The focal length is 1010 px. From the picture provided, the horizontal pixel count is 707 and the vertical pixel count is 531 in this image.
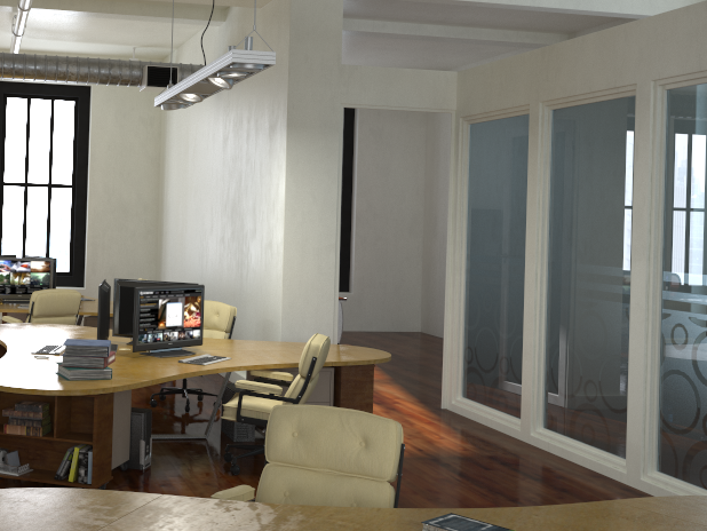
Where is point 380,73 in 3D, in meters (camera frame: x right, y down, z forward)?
(0.26, -1.91, 10.23)

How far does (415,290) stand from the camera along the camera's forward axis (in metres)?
18.1

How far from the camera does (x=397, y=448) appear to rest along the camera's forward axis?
454 cm

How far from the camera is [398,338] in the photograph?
1699 cm

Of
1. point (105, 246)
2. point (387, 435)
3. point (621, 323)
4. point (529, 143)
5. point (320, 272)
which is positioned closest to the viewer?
point (387, 435)

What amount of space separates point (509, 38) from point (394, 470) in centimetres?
1015

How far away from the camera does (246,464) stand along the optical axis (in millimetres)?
7759

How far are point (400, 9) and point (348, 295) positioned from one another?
6.42 m

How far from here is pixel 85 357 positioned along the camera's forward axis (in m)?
6.68

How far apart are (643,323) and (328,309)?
3277 millimetres

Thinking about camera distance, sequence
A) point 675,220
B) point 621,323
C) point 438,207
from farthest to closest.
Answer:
1. point 438,207
2. point 621,323
3. point 675,220

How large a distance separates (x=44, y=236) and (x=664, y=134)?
1824cm

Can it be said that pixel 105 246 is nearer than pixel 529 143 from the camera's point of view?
No

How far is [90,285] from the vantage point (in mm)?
16043

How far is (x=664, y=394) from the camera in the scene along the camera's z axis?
25.4ft

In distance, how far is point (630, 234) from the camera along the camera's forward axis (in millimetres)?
8088

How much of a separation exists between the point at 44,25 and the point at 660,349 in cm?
929

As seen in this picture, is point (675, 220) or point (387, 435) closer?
point (387, 435)

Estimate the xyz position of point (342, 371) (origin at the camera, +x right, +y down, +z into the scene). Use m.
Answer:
(-0.11, 0.86, 8.49)

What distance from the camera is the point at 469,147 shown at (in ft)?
34.3

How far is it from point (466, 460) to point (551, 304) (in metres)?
1.58

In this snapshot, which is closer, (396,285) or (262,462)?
(262,462)

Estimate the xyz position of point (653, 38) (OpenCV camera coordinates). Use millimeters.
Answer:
(2123, -1644, 7710)
